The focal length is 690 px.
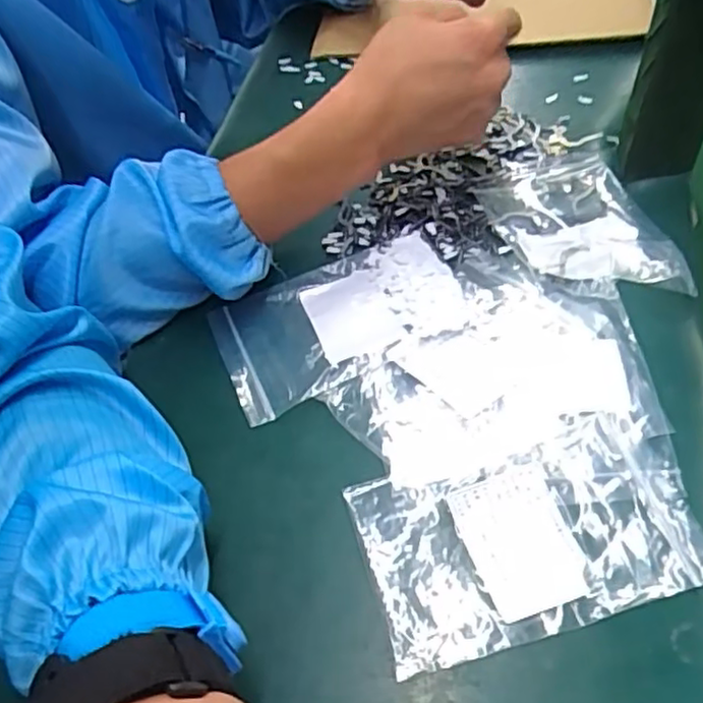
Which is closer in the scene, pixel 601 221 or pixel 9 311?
pixel 9 311

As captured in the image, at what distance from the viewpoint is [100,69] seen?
0.541m

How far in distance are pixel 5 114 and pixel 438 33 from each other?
261 millimetres

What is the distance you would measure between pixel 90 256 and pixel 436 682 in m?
0.301

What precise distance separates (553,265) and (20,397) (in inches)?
12.01

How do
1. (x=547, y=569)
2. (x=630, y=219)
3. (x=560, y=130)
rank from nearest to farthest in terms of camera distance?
(x=547, y=569) → (x=630, y=219) → (x=560, y=130)

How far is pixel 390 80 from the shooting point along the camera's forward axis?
400 millimetres

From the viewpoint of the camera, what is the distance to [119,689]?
206 millimetres

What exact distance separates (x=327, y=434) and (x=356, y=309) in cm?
9.0

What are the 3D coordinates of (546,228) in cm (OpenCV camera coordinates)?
(12.8, -8.0, 45.7)

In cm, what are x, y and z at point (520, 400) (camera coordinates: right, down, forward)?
(9.1, 2.7, 37.1)

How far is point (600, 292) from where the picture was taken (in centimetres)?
41.5

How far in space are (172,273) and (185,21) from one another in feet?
1.226

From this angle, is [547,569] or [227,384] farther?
[227,384]

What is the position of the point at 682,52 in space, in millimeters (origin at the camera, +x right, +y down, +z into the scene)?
(190, -171, 404)

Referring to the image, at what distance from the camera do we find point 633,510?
0.327 meters

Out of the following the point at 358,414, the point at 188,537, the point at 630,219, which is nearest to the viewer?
the point at 188,537

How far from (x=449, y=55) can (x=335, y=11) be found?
12.34 inches

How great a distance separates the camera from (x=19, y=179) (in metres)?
0.404

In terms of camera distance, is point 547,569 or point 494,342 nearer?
point 547,569

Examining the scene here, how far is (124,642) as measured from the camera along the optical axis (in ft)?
0.720

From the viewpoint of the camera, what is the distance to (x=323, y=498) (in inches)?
14.00

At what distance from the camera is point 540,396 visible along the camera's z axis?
0.372 metres
